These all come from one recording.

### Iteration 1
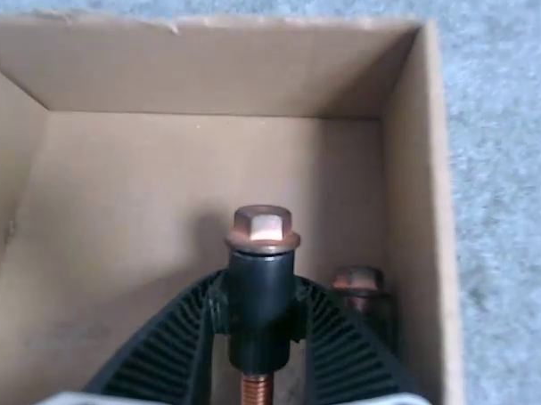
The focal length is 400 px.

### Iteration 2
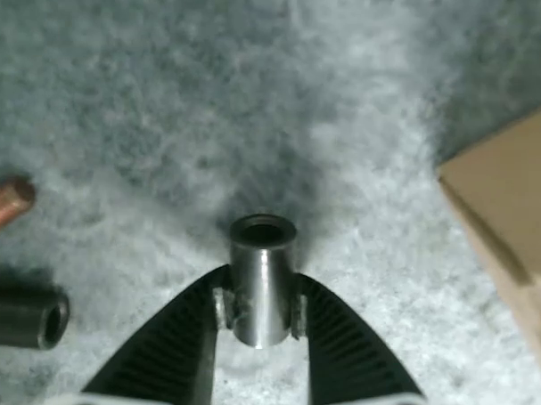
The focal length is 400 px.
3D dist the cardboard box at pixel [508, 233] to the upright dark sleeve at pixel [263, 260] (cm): 5.5
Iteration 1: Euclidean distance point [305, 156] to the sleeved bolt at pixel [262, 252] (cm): 6.4
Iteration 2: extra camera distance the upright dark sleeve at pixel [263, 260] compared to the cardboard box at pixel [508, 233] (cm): 2.9
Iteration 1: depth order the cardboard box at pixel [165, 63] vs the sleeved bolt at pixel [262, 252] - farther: cardboard box
